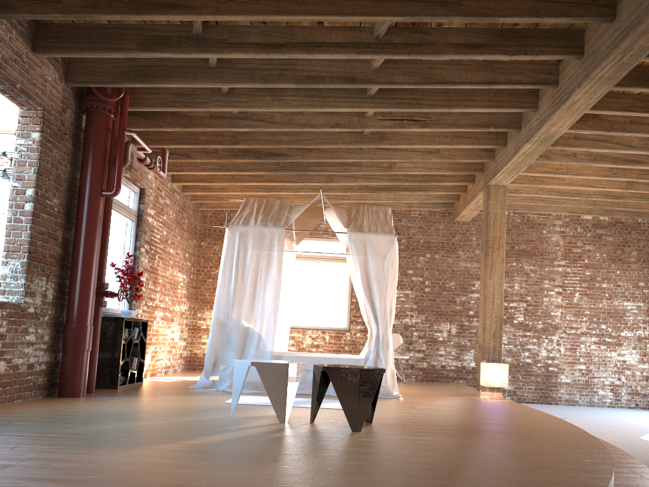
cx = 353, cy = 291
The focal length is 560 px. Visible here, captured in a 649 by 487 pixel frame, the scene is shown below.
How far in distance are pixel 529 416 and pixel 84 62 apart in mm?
5798

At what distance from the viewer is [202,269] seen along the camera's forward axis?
35.3ft

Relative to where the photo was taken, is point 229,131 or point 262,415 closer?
point 262,415

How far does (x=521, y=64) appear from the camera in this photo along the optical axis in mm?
5649

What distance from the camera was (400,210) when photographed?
10.9m

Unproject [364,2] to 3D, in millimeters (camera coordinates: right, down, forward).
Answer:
(83, -2291, 4434)

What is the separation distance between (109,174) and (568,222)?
8.42 meters

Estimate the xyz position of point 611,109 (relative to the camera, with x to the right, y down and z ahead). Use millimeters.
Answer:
(2889, -2036, 6241)

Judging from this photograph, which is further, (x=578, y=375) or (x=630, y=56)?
(x=578, y=375)

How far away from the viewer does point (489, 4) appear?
4456 mm

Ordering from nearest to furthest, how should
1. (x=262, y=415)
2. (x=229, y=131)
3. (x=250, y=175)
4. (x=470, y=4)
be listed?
1. (x=470, y=4)
2. (x=262, y=415)
3. (x=229, y=131)
4. (x=250, y=175)

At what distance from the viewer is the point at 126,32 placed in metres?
4.98

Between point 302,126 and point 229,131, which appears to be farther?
point 229,131

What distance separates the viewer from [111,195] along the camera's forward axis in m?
5.81

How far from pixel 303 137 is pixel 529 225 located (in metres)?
5.53

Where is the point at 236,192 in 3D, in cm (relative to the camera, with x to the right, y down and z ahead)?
(-200, -171, 964)

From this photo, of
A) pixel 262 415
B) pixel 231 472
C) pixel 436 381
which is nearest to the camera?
pixel 231 472

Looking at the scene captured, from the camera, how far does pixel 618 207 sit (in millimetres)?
10363

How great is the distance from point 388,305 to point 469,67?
3017 millimetres

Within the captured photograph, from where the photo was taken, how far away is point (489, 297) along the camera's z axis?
816 centimetres

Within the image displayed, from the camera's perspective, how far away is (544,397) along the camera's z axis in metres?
10.7

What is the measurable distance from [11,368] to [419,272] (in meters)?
7.39

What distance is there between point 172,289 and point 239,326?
110 inches
